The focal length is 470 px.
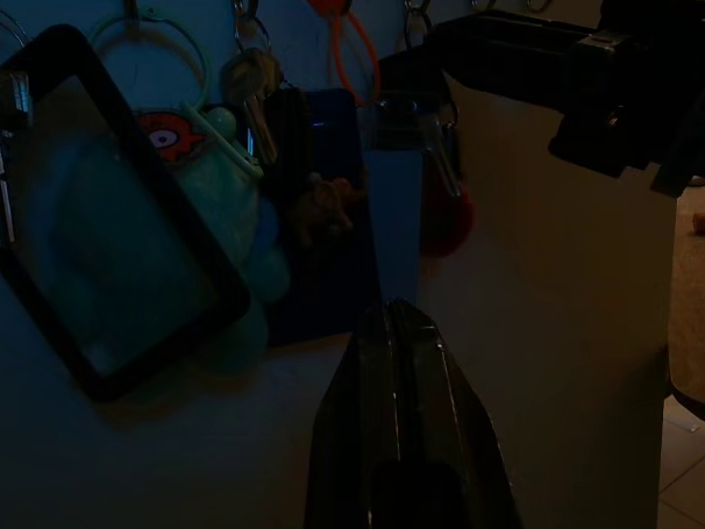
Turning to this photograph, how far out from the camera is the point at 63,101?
0.145 metres

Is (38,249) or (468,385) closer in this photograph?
(468,385)

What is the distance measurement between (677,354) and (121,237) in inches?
16.28

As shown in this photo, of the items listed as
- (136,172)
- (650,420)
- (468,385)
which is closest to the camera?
(468,385)

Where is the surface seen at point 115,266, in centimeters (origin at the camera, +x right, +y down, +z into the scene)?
(-7.4, 0.1, 14.7)

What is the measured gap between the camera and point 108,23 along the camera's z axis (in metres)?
0.159

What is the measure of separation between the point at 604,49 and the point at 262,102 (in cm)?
11.9

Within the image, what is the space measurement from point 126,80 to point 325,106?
0.073m

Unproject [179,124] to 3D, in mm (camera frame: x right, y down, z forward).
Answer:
(-57, -46, 154)

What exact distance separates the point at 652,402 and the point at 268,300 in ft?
1.229

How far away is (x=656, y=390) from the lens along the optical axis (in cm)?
39.0

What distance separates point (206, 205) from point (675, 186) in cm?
15.6

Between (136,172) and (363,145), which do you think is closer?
(136,172)

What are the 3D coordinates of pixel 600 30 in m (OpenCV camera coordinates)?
(0.087, -0.082, 0.160)

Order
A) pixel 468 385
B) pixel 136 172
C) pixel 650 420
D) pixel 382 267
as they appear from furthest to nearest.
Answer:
pixel 650 420, pixel 382 267, pixel 136 172, pixel 468 385

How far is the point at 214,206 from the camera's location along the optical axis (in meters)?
0.148

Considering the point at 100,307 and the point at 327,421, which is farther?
the point at 100,307

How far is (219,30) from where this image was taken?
0.579ft

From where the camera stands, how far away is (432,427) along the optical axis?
7.0 centimetres

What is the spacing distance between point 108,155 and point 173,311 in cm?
5.2

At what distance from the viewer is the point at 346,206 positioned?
0.187m

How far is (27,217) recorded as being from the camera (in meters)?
0.150

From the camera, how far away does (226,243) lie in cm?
15.1
